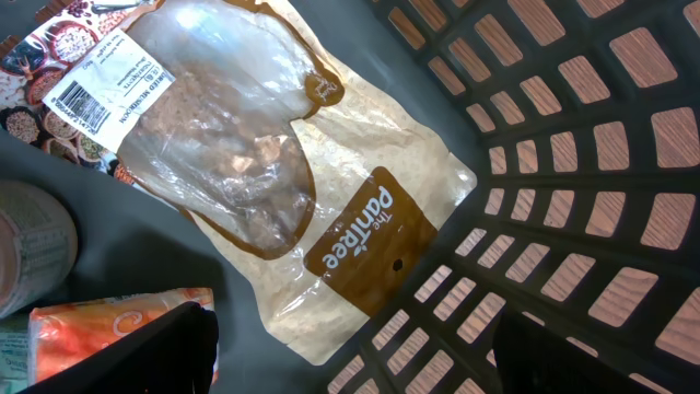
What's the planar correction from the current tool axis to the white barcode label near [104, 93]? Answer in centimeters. 11.5 cm to the left, 4.4 cm up
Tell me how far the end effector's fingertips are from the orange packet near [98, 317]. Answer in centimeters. 12.9 cm
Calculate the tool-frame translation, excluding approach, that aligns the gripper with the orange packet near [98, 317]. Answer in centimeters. 11.2 cm to the left, 4.5 cm down
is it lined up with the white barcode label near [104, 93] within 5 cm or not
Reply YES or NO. NO
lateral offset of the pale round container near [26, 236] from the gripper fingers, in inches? 5.5 in to the left
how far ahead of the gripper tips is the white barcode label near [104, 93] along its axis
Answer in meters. 0.098 m
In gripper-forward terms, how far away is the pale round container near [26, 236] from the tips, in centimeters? 5.8 cm
